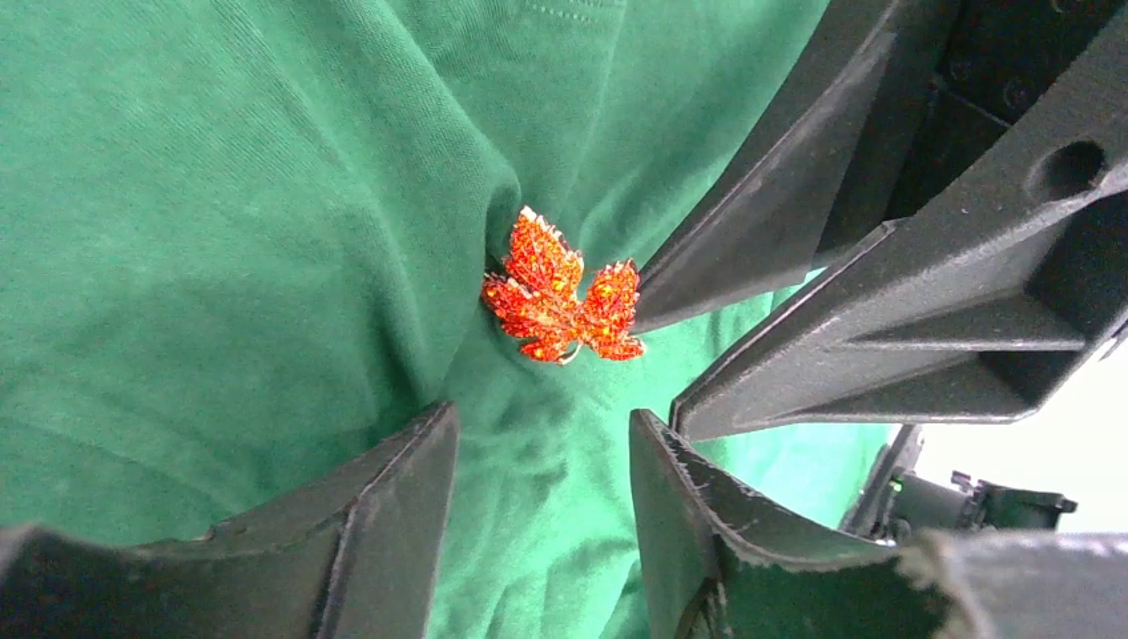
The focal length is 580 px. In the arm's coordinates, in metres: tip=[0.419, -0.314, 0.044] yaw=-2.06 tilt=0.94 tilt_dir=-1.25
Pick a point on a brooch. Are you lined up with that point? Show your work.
Brooch: at (562, 293)
Where the gripper would land, going straight down: (485, 393)
Error right in the picture ≈ 0.011 m
Error up in the picture ≈ 0.031 m
Picture right, in the arm's axes = (cos(yaw), sin(yaw)) = (cos(-2.06), sin(-2.06)) = (-0.470, -0.883)
Picture up, in the arm's axes = (-sin(yaw), cos(yaw)) = (0.883, -0.470)
Move = error right × picture right + error up × picture up = 0.011 × (-0.470, -0.883) + 0.031 × (0.883, -0.470) = (0.022, -0.024) m
Target = tip + move = (0.419, -0.314) + (0.022, -0.024) = (0.441, -0.338) m
Length of the move = √(0.022² + (-0.024)²) = 0.033 m
Lined up (within 0.02 m)? 0.033 ≥ 0.02, so no
